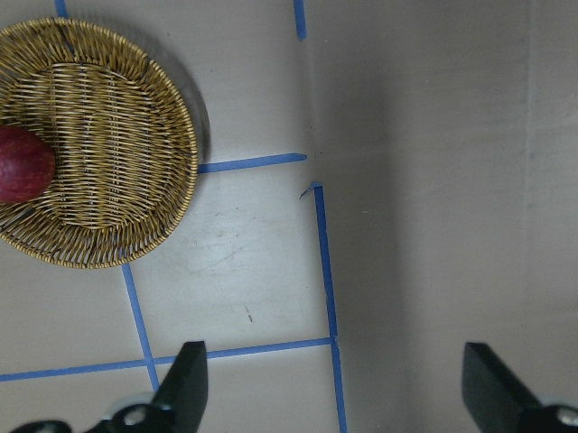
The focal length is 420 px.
Prompt: Estimate the camera's range to the spot at (x=91, y=238).
(1) 48.0 centimeters
(2) 82.9 centimeters
Response: 1

Prompt: Distance of the spot at (x=342, y=347) from the lens?
(1) 98.3 centimeters
(2) 54.8 centimeters
Response: 2

Prompt: Measure the straight-line distance from the spot at (x=342, y=347) to the spot at (x=91, y=238).
(1) 9.4 centimeters
(2) 14.3 centimeters
(3) 33.4 centimeters
(4) 21.9 centimeters
Response: 3

Prompt: Does the spot at (x=437, y=142) sit beyond the 100 centimeters mark from the camera?
(1) No
(2) Yes
Response: 1

Prompt: What distance is the spot at (x=300, y=317) from the camera at?
(1) 12.2 centimeters
(2) 53.3 centimeters
(3) 25.5 centimeters
Response: 2

Prompt: Now find how far the spot at (x=300, y=317) is from the spot at (x=298, y=177).
(1) 10.4 centimeters
(2) 18.0 centimeters
(3) 31.1 centimeters
(4) 53.8 centimeters
Response: 2

Prompt: What depth would a depth sensor at the camera report for the spot at (x=391, y=368)?
(1) 100.4 centimeters
(2) 55.9 centimeters
Response: 2

